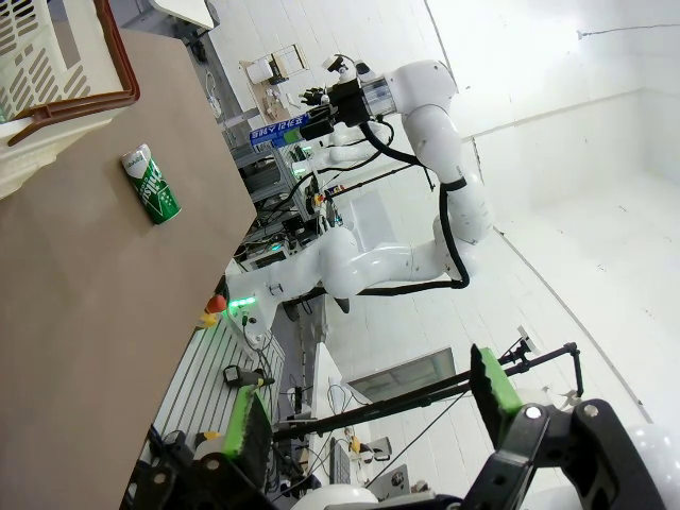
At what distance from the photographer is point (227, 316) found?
1.027 meters

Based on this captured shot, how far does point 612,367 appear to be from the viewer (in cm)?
248.2

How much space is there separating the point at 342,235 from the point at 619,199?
4.878 metres

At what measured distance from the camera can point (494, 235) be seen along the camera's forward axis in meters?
4.663

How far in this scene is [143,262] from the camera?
544 millimetres

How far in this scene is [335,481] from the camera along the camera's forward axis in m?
1.055

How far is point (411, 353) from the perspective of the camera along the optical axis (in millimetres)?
3661

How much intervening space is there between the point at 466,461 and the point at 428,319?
167.9 cm

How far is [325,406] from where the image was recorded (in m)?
1.238

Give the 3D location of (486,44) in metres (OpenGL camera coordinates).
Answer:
(1.672, 2.505, -3.696)

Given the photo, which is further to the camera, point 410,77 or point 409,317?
point 409,317

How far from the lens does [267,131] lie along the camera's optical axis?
72.7 cm

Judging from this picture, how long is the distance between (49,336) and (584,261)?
172.45 inches

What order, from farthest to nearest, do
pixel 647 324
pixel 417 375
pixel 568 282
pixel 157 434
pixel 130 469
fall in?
pixel 568 282
pixel 647 324
pixel 417 375
pixel 157 434
pixel 130 469

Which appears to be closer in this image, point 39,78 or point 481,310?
point 39,78

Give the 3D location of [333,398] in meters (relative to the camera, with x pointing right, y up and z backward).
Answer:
(-0.025, -0.485, -1.314)

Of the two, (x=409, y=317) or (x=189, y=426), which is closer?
(x=189, y=426)

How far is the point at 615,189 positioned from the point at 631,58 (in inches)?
74.06

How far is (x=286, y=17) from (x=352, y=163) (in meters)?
2.226

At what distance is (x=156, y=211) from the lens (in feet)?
1.929

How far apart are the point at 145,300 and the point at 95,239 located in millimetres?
122

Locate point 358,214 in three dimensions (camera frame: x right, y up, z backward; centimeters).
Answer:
(14.6, 38.5, -303.0)

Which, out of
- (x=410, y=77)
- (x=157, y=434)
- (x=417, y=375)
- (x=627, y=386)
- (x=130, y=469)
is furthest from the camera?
(x=627, y=386)
